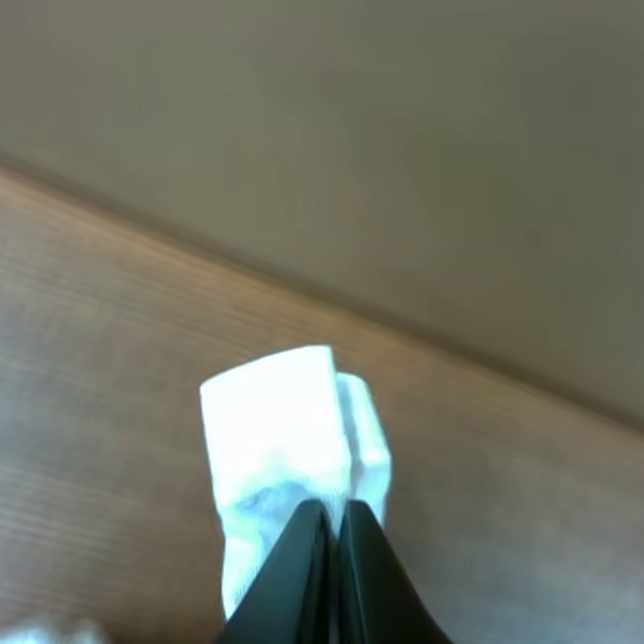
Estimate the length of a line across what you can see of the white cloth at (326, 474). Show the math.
Physical span ≈ 3.3 cm
Edge pixels: (214, 487), (390, 468)
Span in pixels = √((390 − 214)² + (487 − 468)²) = 177 px
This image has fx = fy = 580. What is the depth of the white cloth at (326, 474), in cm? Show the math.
Depth = focal length × physical span ÷ span in pixels = 580 × 3.3 ÷ 177 = 10.8 cm
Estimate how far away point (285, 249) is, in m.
0.223
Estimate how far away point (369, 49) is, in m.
0.127
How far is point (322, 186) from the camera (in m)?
0.179
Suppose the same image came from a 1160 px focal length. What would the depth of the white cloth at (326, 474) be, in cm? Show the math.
Depth = focal length × physical span ÷ span in pixels = 1160 × 3.3 ÷ 177 = 21.6 cm
